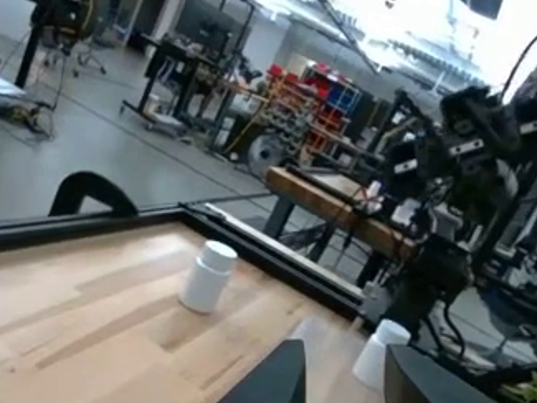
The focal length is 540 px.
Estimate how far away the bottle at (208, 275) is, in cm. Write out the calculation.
Real span ~ 7.9 cm
Endpoints: (193, 309), (223, 245)
Span in pixels = sqrt((223 - 193)**2 + (309 - 245)**2) = 71 px
Distance from the camera = focal length * real span / span in pixels = 540 * 7.9 / 71 = 60.1 cm
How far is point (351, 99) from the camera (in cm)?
433.3
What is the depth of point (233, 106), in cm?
467.5
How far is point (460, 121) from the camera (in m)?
0.585
